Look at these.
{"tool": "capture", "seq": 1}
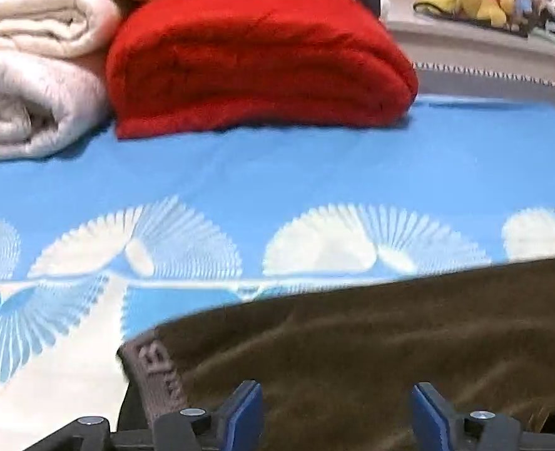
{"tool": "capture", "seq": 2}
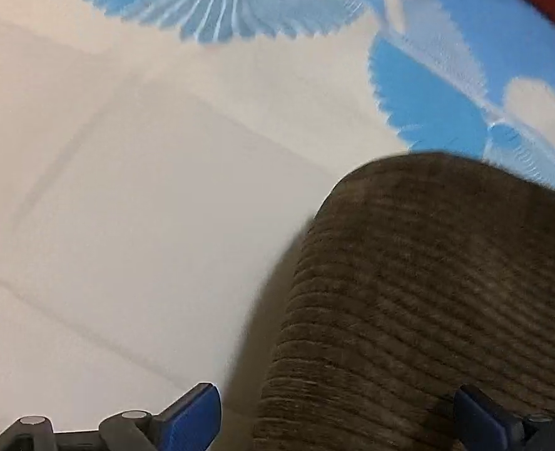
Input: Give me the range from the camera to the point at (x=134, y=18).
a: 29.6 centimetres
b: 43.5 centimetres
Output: a
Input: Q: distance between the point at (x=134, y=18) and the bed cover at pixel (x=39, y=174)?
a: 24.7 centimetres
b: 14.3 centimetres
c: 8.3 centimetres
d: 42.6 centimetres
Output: b
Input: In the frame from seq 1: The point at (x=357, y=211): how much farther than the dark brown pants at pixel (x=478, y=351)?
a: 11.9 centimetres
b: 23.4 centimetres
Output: b
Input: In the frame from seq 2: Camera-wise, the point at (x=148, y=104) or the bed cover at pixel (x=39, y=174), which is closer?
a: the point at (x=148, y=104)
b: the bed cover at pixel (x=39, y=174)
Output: b
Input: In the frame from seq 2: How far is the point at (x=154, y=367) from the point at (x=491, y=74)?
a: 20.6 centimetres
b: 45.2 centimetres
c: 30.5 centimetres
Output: b
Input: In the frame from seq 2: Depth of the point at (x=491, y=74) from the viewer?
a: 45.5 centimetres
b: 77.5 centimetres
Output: a
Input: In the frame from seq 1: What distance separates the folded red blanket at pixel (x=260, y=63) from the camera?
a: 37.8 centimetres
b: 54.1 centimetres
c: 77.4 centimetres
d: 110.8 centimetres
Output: c
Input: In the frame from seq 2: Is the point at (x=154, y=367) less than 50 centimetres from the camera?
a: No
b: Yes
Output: b
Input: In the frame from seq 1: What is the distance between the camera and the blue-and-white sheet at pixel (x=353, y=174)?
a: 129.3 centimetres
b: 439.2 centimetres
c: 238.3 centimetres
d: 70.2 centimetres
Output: d
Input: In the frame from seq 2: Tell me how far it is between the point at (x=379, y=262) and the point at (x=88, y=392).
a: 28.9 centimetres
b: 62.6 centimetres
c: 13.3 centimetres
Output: c
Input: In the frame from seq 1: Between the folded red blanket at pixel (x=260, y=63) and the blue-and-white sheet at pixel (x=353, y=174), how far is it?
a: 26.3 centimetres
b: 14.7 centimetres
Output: a
